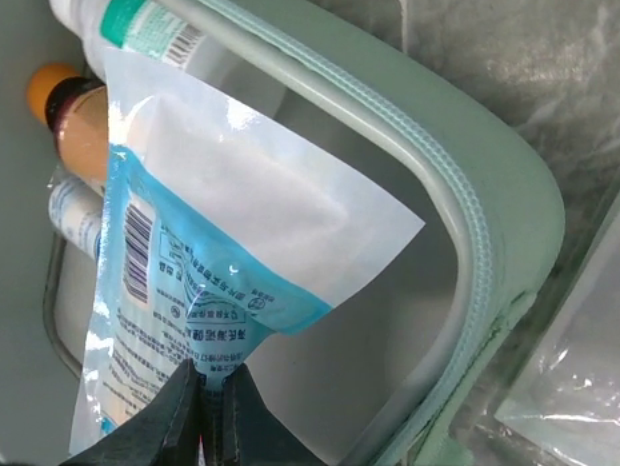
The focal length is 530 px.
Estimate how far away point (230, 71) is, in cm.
16.2
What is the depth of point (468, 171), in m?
0.095
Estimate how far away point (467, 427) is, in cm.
19.1
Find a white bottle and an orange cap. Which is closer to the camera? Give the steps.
White bottle: at (115, 18), depth ≈ 17.7 cm
Orange cap: at (51, 75), depth ≈ 23.1 cm
Depths: 17.7 < 23.1
Closer: white bottle
